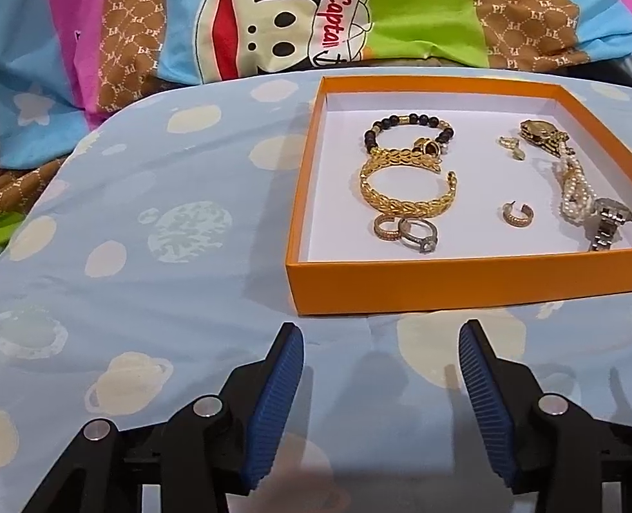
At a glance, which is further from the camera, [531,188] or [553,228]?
[531,188]

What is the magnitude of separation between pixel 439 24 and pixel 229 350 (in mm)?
427

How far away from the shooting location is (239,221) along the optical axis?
226 millimetres

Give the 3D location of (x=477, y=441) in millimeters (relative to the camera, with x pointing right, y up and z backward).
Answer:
(56, -69, -124)

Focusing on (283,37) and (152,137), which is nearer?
(152,137)

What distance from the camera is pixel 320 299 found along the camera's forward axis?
0.17 m

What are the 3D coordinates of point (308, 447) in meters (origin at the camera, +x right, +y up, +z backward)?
(-0.005, -0.070, -0.134)

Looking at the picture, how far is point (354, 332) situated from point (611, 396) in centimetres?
11.5

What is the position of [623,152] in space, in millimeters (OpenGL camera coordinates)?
(200, 66, -195)

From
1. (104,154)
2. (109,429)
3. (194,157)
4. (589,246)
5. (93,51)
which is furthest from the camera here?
(93,51)

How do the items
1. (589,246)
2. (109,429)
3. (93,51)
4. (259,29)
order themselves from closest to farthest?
(109,429) < (589,246) < (259,29) < (93,51)

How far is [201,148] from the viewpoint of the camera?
0.29 meters

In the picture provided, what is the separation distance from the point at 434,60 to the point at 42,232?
0.44 m

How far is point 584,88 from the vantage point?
34.2 centimetres

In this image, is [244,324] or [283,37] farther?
[283,37]

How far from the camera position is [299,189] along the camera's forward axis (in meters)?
0.19

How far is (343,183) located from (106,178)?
190 mm

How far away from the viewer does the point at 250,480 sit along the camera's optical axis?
0.07 metres

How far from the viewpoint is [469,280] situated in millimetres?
151

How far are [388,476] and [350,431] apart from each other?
0.02 meters

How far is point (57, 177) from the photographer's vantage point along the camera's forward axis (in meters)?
0.30

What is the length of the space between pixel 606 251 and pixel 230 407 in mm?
155

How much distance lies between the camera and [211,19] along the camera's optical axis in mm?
390
